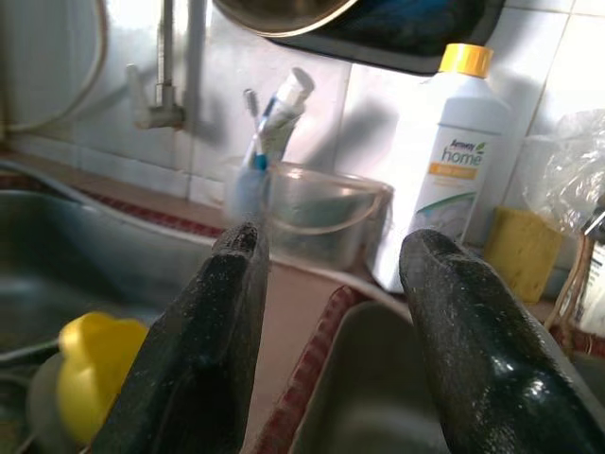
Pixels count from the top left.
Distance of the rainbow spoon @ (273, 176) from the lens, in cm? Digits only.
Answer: can't see any rainbow spoon
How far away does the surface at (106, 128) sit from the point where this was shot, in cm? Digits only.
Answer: 53.6
